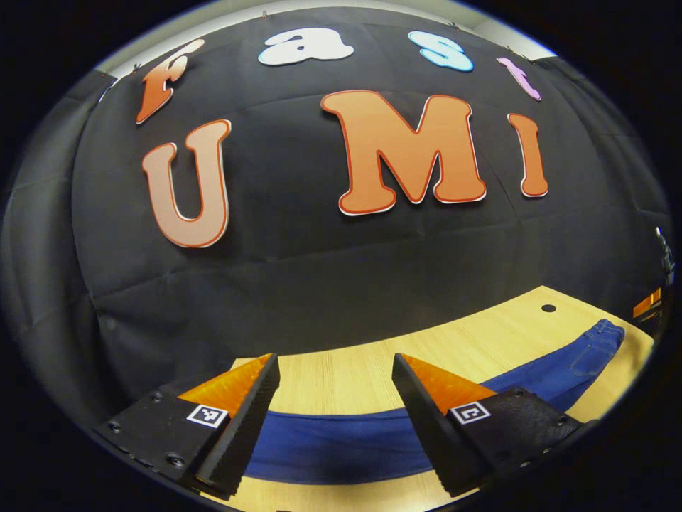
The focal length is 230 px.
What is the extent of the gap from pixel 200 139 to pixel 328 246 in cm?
19.4

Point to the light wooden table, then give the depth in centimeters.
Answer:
(348, 373), 24.8 centimeters

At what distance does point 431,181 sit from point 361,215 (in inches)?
3.44

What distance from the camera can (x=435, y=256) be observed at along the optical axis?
0.25 meters

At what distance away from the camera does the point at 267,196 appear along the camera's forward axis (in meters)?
0.21

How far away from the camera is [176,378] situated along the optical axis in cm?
26.0

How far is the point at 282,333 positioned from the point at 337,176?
0.23m

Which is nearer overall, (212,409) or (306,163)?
(212,409)

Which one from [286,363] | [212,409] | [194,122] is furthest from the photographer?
[286,363]

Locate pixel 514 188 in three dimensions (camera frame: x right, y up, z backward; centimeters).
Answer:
(23.5, 10.4, -22.8)

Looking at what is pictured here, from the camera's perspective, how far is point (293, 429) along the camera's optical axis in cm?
16.2

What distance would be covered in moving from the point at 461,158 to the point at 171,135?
0.34 meters

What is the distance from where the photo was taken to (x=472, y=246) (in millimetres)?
254

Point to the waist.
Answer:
(597, 341)

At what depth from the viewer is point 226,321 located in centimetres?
26.1

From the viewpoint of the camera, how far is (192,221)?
213 mm

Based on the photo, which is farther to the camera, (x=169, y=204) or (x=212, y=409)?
(x=169, y=204)

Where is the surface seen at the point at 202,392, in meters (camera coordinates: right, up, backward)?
(-0.068, -0.076, -0.076)

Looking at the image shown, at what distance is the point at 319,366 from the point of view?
0.27 m
